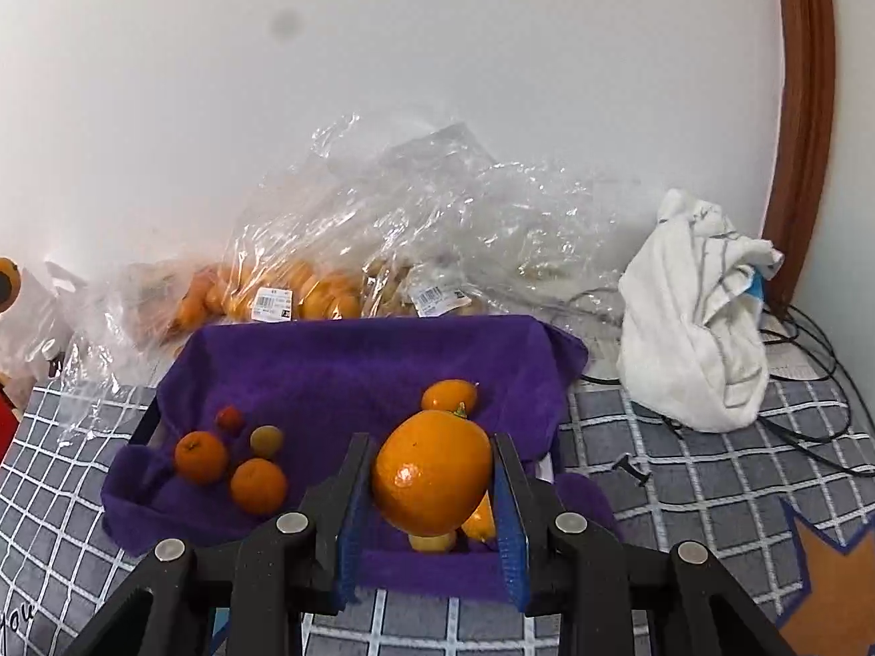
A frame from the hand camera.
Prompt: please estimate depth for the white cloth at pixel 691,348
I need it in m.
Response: 0.244 m

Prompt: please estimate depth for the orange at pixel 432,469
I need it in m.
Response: 0.099 m

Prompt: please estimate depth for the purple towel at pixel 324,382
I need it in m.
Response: 0.345 m

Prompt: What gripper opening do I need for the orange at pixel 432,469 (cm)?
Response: 3.0 cm

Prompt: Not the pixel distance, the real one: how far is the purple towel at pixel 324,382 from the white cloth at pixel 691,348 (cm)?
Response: 29.2 cm

